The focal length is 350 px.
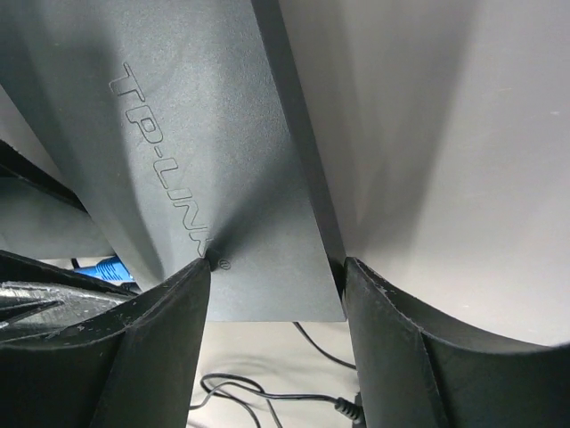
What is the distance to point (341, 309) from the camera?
0.148 meters

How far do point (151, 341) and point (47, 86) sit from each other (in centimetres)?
9.8

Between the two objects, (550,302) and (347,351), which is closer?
(550,302)

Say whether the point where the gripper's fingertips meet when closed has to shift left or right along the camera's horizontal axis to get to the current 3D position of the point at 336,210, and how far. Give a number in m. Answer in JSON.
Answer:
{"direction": "right", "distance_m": 0.026}

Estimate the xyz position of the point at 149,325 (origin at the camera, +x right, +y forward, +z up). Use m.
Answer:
(-0.031, 0.079, -0.025)

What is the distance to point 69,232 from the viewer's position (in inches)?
6.89

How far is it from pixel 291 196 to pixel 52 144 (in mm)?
97

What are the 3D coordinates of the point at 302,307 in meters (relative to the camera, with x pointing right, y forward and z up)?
(0.008, 0.151, -0.039)

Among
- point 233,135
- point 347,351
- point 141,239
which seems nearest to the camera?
point 233,135

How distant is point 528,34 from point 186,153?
0.109 m

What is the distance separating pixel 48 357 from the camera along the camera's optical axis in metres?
0.045

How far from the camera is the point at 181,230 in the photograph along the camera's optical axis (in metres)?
0.143

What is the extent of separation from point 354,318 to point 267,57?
3.62 inches

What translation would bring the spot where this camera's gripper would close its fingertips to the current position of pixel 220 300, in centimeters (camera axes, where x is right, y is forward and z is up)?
(-2.6, 1.4, -1.9)

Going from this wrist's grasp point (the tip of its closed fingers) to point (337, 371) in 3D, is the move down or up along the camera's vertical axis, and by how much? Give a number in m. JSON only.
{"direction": "down", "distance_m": 0.076}

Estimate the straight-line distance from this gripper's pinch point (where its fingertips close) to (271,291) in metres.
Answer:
0.012

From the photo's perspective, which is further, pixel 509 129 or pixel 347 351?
pixel 347 351

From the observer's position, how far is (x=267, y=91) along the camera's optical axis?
100 mm

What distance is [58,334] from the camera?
7.1 cm

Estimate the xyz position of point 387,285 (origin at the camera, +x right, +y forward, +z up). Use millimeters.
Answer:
(32, 110, -22)

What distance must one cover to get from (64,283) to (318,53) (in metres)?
0.132

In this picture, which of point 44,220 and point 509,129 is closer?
point 509,129

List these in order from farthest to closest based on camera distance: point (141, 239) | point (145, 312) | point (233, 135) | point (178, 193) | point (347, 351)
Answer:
point (347, 351) → point (141, 239) → point (178, 193) → point (233, 135) → point (145, 312)

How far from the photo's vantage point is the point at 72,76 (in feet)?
0.373

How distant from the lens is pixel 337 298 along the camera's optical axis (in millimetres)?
144

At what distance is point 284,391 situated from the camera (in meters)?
0.250

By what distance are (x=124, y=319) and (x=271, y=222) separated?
61mm
